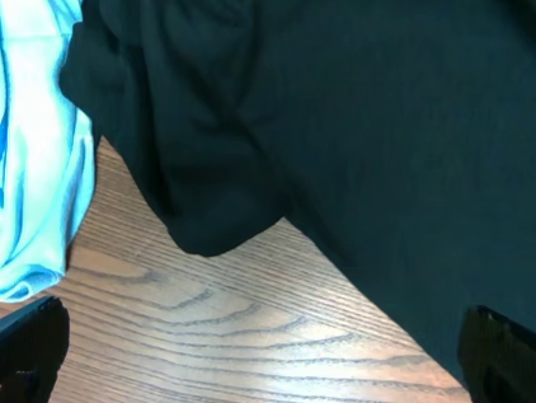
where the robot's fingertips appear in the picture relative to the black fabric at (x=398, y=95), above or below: below
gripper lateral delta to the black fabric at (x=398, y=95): 0.08 metres right
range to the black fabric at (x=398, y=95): 0.23 metres
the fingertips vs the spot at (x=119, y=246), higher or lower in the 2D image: lower
